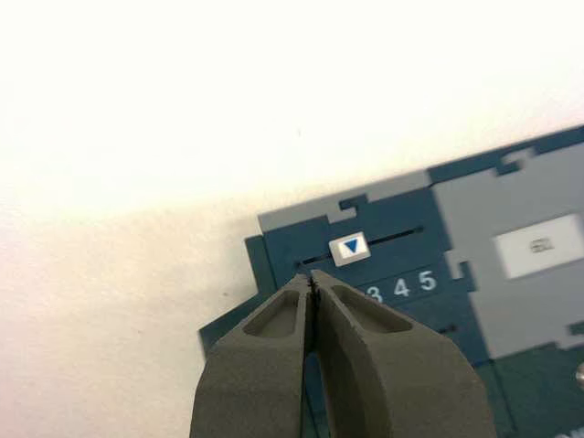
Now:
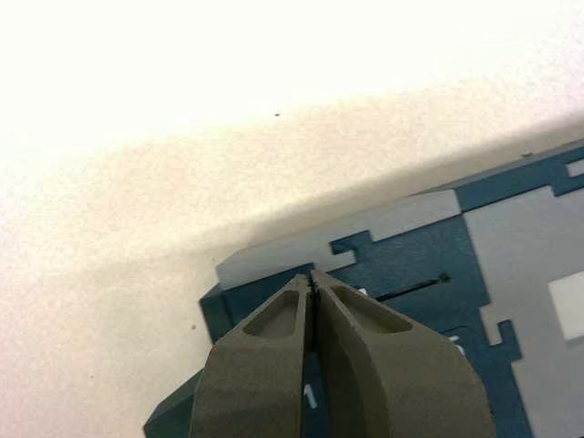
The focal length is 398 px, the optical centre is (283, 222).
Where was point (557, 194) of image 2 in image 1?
[499, 173]
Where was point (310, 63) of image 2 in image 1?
[326, 95]
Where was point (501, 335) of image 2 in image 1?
[461, 272]
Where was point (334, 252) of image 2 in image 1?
[341, 208]
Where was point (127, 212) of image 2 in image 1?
[181, 201]
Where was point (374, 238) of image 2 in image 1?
[369, 200]
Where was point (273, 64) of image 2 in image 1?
[298, 95]
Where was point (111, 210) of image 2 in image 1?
[169, 199]
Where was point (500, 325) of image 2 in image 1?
[460, 264]
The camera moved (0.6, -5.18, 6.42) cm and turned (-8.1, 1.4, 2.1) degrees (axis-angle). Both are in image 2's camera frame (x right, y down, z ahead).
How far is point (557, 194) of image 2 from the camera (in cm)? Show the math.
Same point in image 1: (499, 173)
Lens distortion: small
Corrected for the turn = (499, 173) rotated by (8.1, -1.4, -2.1) degrees = (490, 108)
Parallax in y = 108 − 194 = -86 px
Pixels from centre = 108 − 222 = -114 px
Depth = (focal length × move down − pixels from centre × move ahead) ÷ parallax = (398 × (-5.18) − (-114) × 6.42) ÷ (-86) = (-2061.64 − (-731.88)) ÷ (-86) = -1329.76 ÷ (-86) = 15.5 cm
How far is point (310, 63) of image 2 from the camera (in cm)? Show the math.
Same point in image 1: (326, 95)
Lens distortion: small
Corrected for the turn = (326, 95) rotated by (8.1, -1.4, -2.1) degrees = (312, 29)
Parallax in y = 29 − 63 = -34 px
Pixels from centre = 29 − 222 = -193 px
Depth = (focal length × move down − pixels from centre × move ahead) ÷ parallax = (398 × (-5.18) − (-193) × 6.42) ÷ (-34) = (-2061.64 − (-1239.06)) ÷ (-34) = -822.58 ÷ (-34) = 24.2 cm
